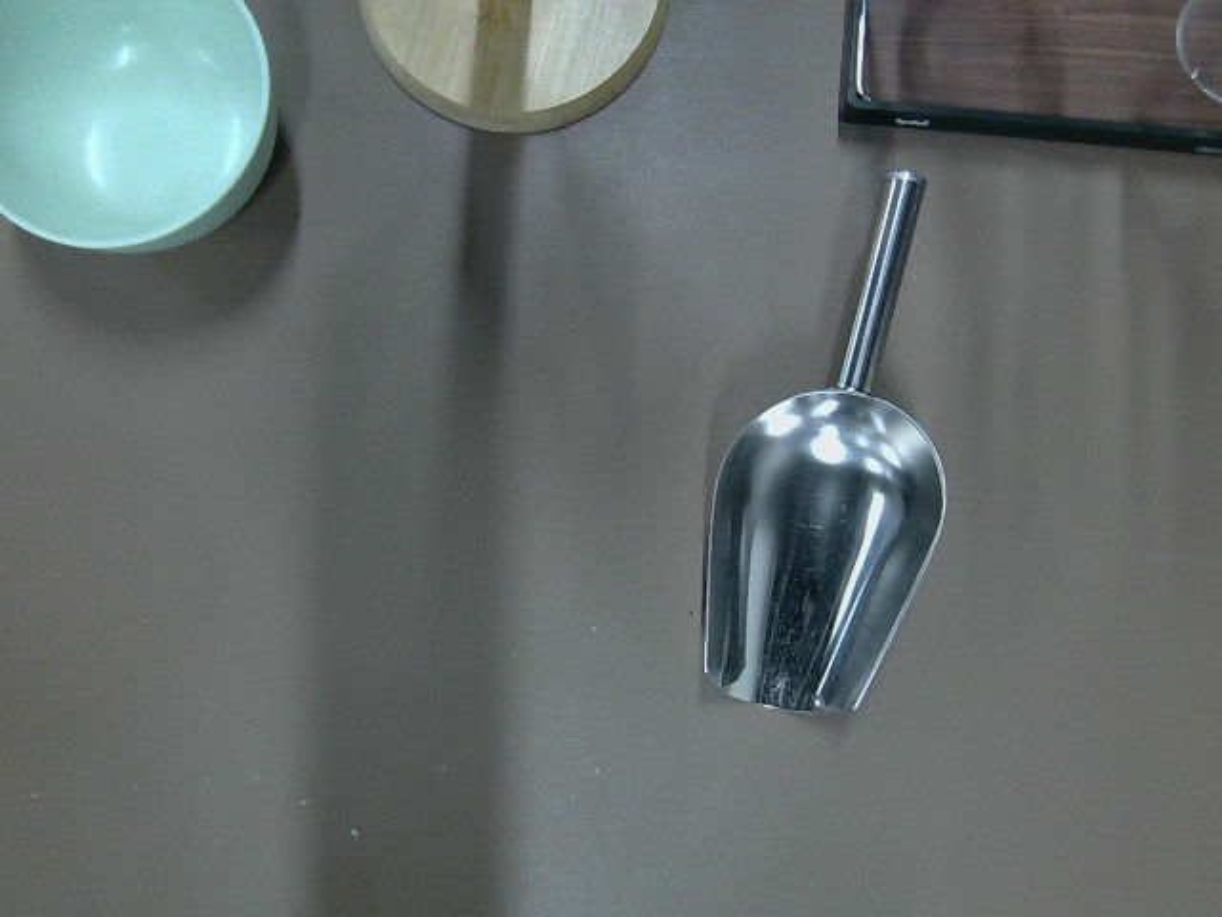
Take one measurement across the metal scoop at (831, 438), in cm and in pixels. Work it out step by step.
Real size ≈ 8.3 cm
Edges: (766, 410), (944, 489)
Size in the image = √((944 − 766)² + (489 − 410)²) = 195 px
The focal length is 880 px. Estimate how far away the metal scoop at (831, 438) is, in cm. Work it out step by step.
Distance from the camera = focal length × real size ÷ size in the image = 880 × 8.3 ÷ 195 = 37.5 cm
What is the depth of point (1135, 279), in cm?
42.2
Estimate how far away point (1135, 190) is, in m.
0.42
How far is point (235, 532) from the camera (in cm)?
41.0
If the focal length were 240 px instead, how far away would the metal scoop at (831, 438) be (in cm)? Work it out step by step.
Distance from the camera = focal length × real size ÷ size in the image = 240 × 8.3 ÷ 195 = 10.2 cm
